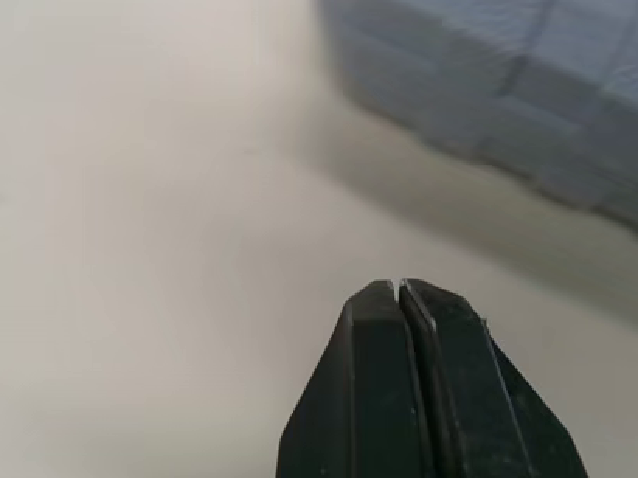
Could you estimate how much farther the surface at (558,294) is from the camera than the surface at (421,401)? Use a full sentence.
The depth of the surface at (558,294) minus the depth of the surface at (421,401) comes out to 0.057 metres.

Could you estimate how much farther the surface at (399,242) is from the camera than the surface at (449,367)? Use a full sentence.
The depth of the surface at (399,242) minus the depth of the surface at (449,367) comes out to 0.059 metres.

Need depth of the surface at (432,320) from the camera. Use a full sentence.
From the viewpoint of this photo, the surface at (432,320) is 0.073 metres away.

